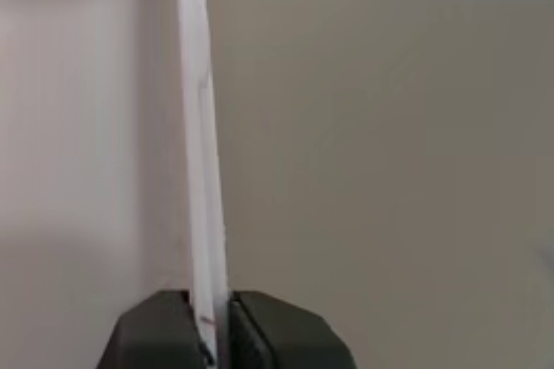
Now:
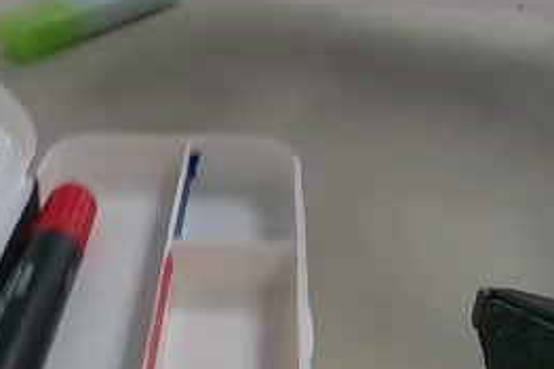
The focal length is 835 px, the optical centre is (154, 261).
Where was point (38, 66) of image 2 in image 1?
out of view
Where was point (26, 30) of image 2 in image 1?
out of view
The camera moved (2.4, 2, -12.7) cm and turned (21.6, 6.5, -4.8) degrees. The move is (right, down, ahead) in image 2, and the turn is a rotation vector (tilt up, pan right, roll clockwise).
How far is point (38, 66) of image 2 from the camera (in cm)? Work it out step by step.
Match in image 1: out of view, so can't triangulate
Depth ≈ 36.7 cm
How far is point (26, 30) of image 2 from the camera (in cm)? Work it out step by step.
Match in image 1: out of view, so can't triangulate
Depth ≈ 36.0 cm
